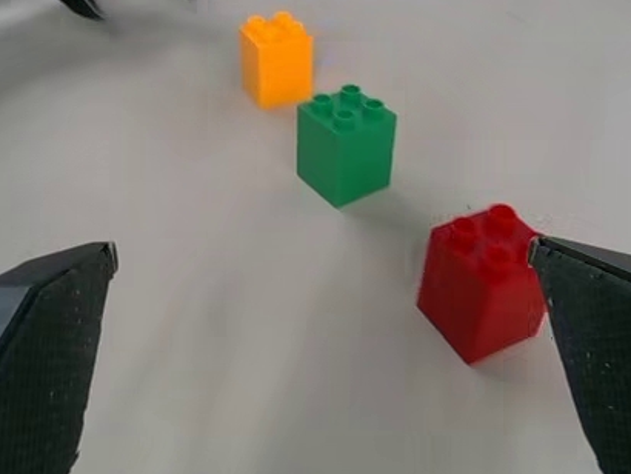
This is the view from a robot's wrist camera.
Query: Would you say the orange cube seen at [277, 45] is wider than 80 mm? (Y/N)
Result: N
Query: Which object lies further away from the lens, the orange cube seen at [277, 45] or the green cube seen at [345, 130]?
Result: The orange cube
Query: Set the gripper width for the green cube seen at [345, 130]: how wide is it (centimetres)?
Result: About 4.3 cm
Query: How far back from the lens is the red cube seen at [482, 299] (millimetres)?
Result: About 189 mm
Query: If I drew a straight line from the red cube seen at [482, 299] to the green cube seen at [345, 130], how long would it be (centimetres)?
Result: About 9.6 cm
